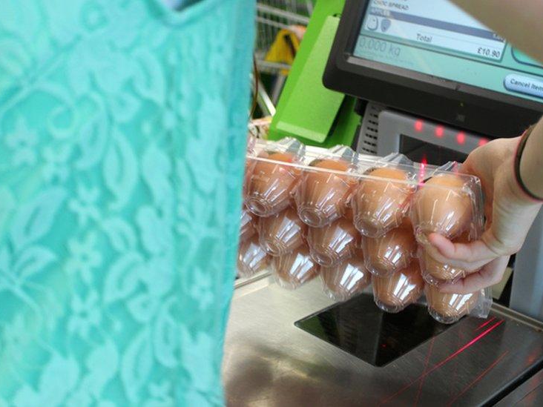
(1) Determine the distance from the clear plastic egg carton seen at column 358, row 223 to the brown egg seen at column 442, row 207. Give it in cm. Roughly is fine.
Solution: 8 cm
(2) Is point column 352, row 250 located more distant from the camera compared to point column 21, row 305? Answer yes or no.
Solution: yes
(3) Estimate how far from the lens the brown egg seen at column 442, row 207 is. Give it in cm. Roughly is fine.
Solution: 89 cm
